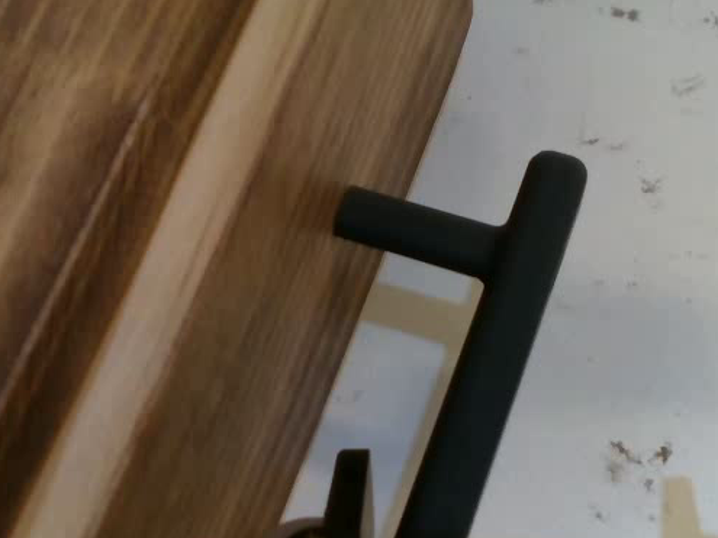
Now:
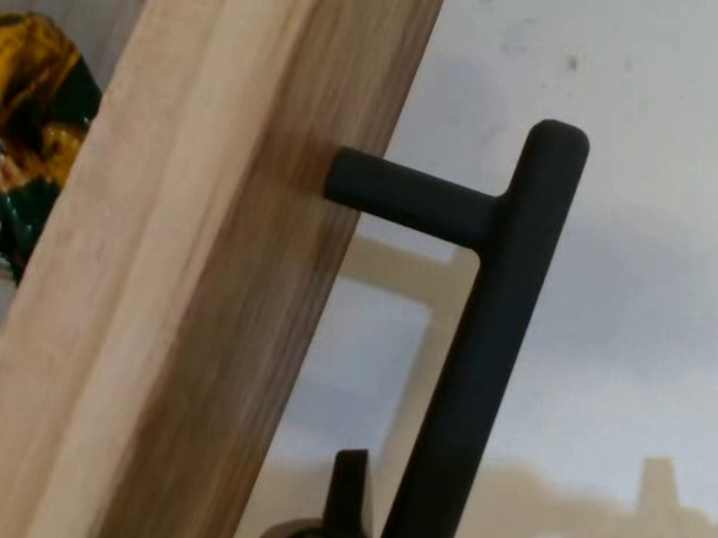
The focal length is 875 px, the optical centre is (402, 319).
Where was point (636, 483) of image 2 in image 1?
out of view
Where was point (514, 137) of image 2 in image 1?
out of view
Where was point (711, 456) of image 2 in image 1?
out of view
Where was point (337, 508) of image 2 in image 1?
on the gripper
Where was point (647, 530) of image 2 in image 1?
out of view
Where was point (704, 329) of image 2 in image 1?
out of view
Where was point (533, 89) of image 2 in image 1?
out of view
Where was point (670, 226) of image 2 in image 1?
out of view
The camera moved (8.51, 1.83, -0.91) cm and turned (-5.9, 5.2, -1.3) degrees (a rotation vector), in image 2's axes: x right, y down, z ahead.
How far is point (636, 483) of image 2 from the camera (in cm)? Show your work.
In image 1: out of view, so can't triangulate
Depth: about 25.2 cm
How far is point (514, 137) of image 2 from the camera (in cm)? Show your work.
In image 1: out of view, so can't triangulate
Depth: about 27.8 cm
